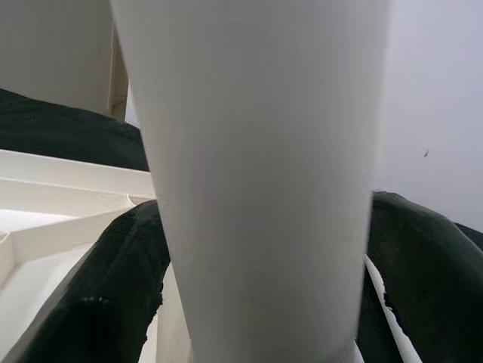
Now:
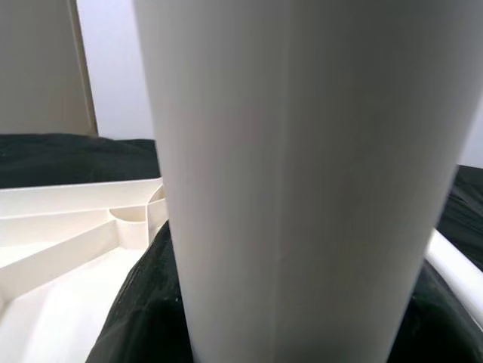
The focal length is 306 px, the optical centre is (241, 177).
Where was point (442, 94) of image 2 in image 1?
out of view
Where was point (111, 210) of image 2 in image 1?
[130, 197]
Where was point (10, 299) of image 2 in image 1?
[21, 261]
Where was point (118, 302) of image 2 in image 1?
on the gripper
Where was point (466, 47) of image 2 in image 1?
out of view
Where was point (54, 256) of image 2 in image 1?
[70, 230]
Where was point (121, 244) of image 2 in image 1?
hidden
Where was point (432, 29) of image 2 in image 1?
out of view
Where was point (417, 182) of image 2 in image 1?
out of view
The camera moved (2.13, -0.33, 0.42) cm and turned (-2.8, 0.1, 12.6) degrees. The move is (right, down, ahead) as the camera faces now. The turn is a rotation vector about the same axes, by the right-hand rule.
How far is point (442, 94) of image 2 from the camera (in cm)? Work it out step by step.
In image 1: out of view, so can't triangulate
Depth ≈ 4.5 cm
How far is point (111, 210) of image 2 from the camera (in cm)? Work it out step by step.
In image 1: (130, 197)
Lens distortion: small
Without the rotation = (130, 197) rotated by (2.8, -0.1, -12.6) degrees = (135, 206)
Shift in x = 135 - 111 = 24 px
Pixels from centre = 135 - 241 = -106 px
Depth = (focal length * move right - pixels from centre * move ahead) / shift = (306 * 2.13 - (-106) * 0.42) / 24 = (651.78 - (-44.52)) / 24 = 696.3 / 24 = 29.0 cm
